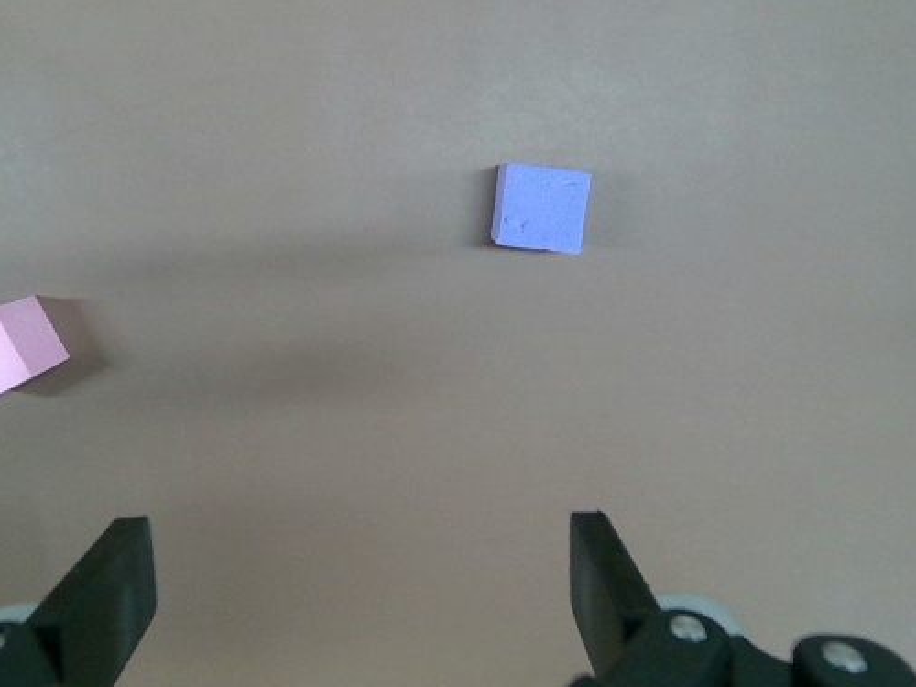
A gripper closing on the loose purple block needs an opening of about 6.6 cm.
